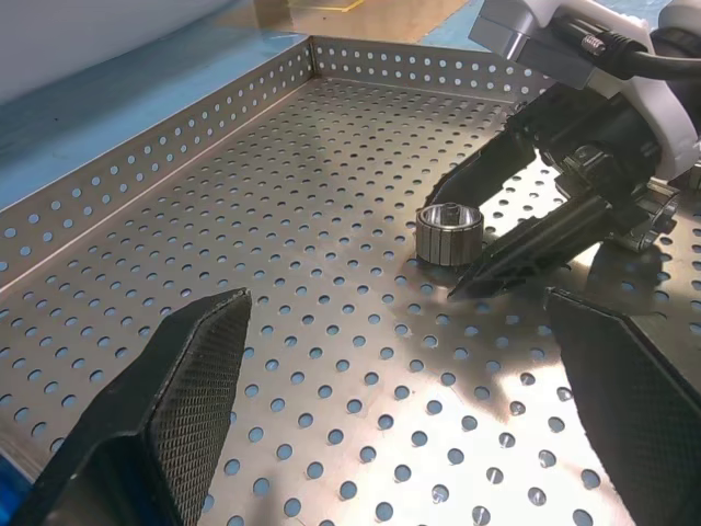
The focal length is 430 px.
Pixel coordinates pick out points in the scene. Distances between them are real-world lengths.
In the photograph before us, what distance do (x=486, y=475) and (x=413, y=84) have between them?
35.5 cm

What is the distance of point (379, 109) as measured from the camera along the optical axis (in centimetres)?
39.2

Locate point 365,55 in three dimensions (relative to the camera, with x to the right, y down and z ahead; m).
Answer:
(0.013, -0.204, 0.422)

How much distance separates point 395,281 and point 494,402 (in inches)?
3.28

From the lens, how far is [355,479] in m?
0.166

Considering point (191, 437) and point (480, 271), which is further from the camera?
point (480, 271)

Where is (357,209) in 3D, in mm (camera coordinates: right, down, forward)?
(4, -36, 286)

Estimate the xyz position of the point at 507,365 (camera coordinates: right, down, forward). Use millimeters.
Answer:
(70, 45, 194)

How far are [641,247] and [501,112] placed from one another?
0.594 feet

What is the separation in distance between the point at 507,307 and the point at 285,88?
0.326 metres

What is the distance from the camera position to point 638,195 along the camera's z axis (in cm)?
19.0

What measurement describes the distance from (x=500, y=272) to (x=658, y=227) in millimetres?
95

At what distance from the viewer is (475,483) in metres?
0.159

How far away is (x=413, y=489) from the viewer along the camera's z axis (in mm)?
161

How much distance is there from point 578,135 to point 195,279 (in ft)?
0.698

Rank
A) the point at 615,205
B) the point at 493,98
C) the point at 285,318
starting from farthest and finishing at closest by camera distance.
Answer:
the point at 493,98 → the point at 285,318 → the point at 615,205

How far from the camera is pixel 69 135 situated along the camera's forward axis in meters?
0.424

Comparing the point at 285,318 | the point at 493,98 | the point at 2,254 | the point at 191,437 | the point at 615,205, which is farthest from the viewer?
the point at 493,98

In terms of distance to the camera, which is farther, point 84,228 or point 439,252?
point 84,228

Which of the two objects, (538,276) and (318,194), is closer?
(538,276)

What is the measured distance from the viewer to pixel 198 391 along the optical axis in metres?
0.073

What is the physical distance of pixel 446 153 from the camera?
32.6cm

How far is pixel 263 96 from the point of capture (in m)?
0.409
